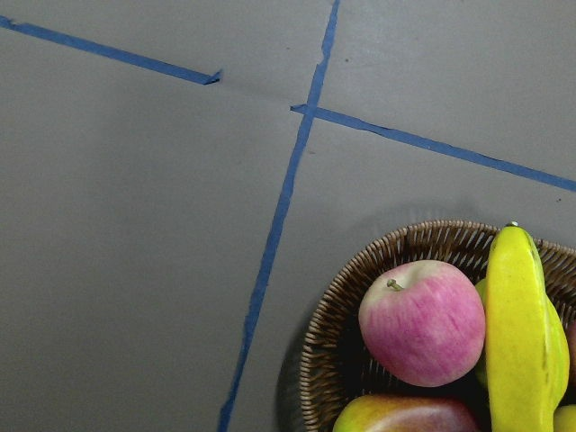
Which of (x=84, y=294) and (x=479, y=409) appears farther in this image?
(x=84, y=294)

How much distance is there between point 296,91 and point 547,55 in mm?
255

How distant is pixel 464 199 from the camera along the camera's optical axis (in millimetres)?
371

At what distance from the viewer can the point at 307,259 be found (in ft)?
1.137

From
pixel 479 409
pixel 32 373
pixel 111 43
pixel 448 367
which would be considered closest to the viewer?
pixel 448 367

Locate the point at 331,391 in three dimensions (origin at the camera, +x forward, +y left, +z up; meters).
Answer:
(0.309, -0.032, -0.131)

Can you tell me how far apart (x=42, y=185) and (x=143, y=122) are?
3.72 inches

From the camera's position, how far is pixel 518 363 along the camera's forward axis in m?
0.258

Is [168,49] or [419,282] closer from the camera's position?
[419,282]

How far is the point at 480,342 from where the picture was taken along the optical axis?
0.877ft

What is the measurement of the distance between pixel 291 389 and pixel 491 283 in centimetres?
16.9

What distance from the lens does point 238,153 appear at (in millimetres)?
356

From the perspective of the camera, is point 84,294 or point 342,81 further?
point 342,81

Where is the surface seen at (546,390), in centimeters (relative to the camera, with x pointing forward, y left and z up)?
(24.9, -15.5, -10.6)

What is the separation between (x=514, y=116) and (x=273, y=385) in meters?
0.326

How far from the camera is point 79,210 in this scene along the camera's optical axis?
33.4 cm

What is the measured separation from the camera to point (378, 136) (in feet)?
1.223

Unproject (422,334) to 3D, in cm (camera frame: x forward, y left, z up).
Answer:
(25.9, -8.3, -7.5)

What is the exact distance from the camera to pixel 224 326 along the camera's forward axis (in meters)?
0.330

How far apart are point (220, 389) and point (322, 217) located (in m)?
0.159

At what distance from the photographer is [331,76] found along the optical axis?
0.378 meters

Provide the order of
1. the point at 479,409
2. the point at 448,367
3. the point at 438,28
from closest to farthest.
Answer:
the point at 448,367 < the point at 479,409 < the point at 438,28

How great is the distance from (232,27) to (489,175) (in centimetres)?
26.8
